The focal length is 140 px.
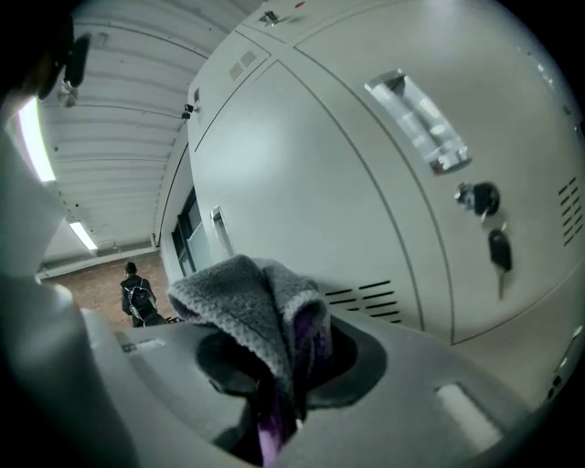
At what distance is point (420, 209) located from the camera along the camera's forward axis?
0.259 ft

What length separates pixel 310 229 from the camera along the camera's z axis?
0.132 m

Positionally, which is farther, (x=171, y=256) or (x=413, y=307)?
(x=171, y=256)

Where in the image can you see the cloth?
(247, 292)

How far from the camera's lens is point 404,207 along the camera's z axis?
0.086m

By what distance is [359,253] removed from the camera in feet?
0.359

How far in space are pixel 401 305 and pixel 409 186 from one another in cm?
9.8

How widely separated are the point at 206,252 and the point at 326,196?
2.306 m

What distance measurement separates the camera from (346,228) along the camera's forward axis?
0.112 metres

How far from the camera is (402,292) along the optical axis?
0.092 m

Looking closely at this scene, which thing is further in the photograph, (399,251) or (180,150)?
(180,150)

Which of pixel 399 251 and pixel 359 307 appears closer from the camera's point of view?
pixel 399 251

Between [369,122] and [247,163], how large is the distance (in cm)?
14.7

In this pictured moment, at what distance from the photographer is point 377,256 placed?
0.101 meters

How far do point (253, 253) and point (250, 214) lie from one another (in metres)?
0.053

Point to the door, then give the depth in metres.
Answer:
(302, 174), 0.127 metres

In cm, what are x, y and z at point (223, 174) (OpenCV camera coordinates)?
(-11.2, -9.5, 20.0)

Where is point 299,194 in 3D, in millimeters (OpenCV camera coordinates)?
(6, -38, 133)

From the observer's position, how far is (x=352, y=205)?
0.352 feet
